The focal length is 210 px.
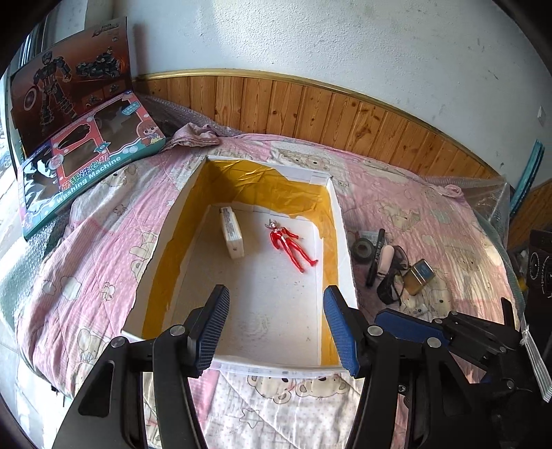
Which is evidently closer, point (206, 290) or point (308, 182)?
point (206, 290)

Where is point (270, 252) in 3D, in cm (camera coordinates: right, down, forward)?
(-0.9, 3.2, 37.7)

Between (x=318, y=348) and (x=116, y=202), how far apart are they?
1.635 ft

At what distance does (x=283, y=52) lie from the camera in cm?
45.4

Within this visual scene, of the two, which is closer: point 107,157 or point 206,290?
point 206,290

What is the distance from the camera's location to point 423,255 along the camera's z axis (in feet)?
1.407

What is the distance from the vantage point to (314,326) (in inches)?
11.70

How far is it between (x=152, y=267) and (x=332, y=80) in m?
0.662

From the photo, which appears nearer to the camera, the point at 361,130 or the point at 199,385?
the point at 199,385

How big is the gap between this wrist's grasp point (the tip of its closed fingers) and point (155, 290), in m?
0.174

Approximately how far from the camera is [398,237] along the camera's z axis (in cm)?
45.5

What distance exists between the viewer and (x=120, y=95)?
1.437ft

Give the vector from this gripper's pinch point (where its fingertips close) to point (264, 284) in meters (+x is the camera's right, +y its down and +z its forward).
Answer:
(-0.018, 0.046, 0.204)

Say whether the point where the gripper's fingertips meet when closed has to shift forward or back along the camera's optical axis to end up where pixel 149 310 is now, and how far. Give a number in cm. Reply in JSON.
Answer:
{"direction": "forward", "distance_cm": 7.2}

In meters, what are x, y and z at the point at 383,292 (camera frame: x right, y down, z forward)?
(0.193, 0.104, 0.337)

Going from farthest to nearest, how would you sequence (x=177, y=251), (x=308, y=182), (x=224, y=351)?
(x=308, y=182), (x=177, y=251), (x=224, y=351)

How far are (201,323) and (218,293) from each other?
0.089ft

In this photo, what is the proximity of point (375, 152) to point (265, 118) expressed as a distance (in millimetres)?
401

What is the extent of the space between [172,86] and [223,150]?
32.4 centimetres

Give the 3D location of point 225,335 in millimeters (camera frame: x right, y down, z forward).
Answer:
(-71, 143, 270)

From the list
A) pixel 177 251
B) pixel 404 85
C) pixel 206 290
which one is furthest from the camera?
pixel 404 85

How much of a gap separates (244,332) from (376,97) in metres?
0.721

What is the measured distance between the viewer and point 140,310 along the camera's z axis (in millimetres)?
181

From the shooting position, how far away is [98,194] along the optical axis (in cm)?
36.2

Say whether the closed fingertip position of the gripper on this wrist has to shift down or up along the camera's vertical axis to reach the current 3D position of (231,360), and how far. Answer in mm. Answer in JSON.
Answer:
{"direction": "down", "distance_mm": 68}

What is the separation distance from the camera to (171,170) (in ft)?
1.631

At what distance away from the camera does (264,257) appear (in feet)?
1.202
